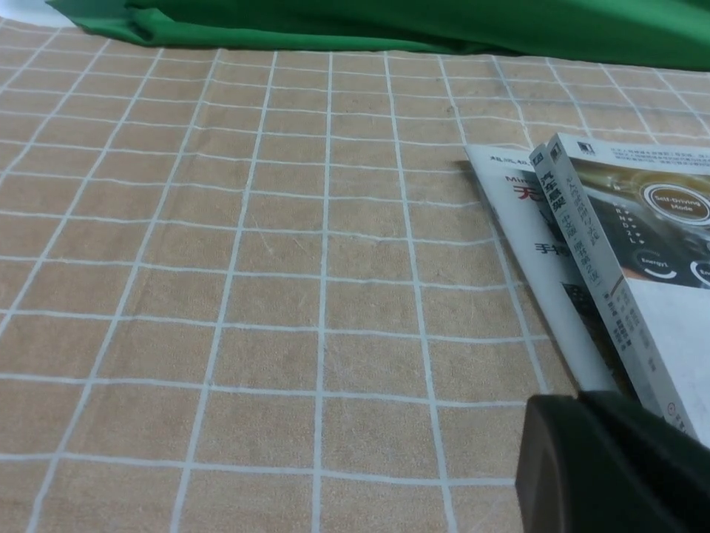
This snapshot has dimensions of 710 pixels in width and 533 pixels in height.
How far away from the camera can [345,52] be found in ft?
2.003

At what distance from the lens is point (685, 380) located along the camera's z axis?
0.267 m

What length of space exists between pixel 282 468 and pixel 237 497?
2.1 centimetres

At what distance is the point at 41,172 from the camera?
1.396 feet

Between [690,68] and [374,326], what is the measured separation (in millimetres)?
450

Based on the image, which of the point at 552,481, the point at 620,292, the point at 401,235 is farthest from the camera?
the point at 401,235

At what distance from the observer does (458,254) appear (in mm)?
381

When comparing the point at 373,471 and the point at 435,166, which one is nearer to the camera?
the point at 373,471

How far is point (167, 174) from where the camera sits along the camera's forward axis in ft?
1.421

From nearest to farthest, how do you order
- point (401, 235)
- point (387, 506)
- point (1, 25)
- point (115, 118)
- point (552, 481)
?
point (552, 481), point (387, 506), point (401, 235), point (115, 118), point (1, 25)

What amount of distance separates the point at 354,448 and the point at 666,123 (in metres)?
0.390

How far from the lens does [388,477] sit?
10.31 inches

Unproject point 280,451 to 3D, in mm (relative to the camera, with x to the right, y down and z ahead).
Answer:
(-30, 75, 268)

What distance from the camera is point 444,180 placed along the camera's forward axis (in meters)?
0.443

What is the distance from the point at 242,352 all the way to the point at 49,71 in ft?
1.231

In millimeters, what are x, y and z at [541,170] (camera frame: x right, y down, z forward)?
(115, -59, 421)

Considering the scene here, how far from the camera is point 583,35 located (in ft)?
1.963

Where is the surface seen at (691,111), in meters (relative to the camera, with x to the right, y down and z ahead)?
(0.263, -0.121, 0.541)

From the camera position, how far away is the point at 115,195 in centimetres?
40.9

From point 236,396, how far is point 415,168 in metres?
0.225

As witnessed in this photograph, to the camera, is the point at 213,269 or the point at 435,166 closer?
the point at 213,269

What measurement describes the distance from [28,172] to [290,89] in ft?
0.701

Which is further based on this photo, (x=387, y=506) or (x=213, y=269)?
(x=213, y=269)
